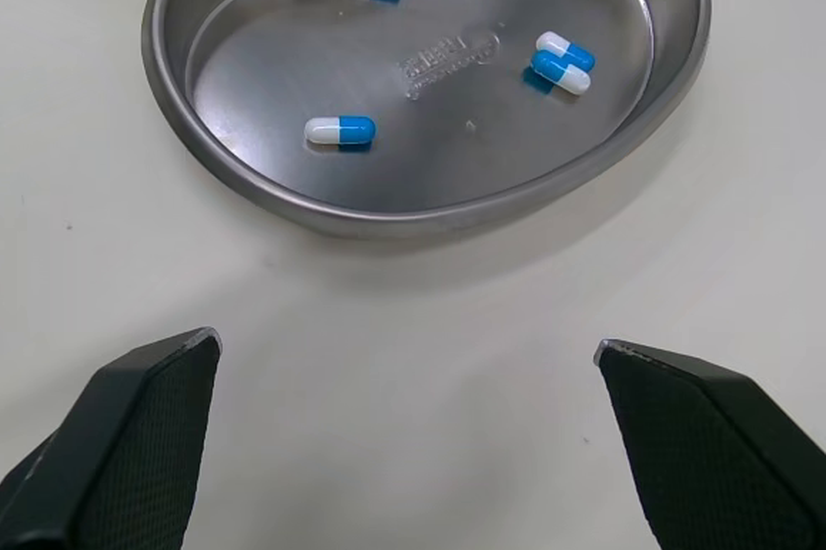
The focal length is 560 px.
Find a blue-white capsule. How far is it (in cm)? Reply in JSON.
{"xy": [340, 131], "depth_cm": 16.5}
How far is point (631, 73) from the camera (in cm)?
18.6
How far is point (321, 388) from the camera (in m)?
0.15
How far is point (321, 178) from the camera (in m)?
0.17
